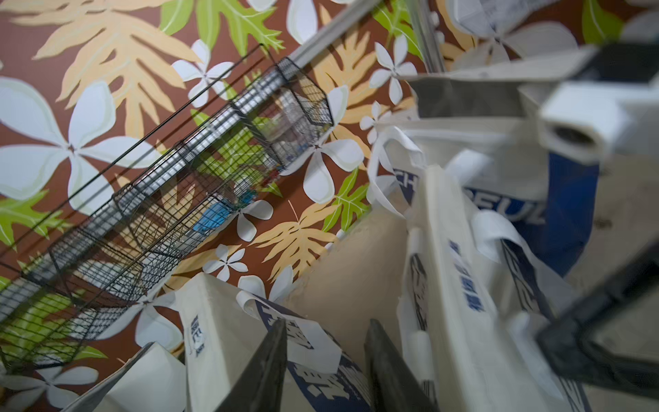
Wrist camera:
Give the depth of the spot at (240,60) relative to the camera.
44.3 centimeters

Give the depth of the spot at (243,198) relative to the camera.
38.6 centimeters

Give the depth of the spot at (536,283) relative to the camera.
20.3 centimeters

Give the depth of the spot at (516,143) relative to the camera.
19.9 centimeters

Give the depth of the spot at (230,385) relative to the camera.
15.2 centimeters

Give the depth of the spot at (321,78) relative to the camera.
52.3 centimeters

